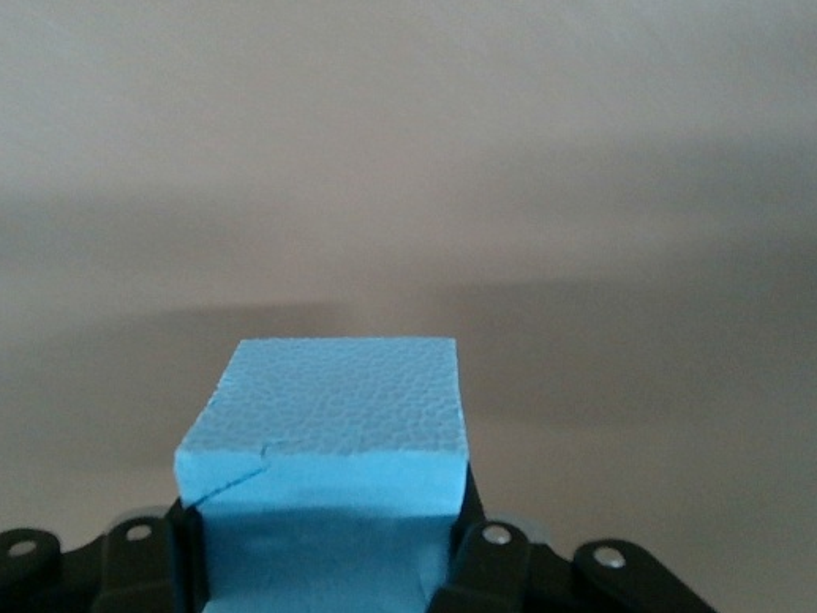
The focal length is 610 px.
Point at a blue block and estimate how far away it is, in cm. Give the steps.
Pixel: (321, 463)
Opposite edges: (180, 491), (463, 491)
Size in pixels = 463 − 180 = 283 px
Actual size ≈ 5.6 cm
Depth = focal length × actual size / size in pixels = 610 × 5.6 / 283 = 12.1 cm
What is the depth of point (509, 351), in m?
0.276
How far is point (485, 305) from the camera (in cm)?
27.1
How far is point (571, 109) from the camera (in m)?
0.250
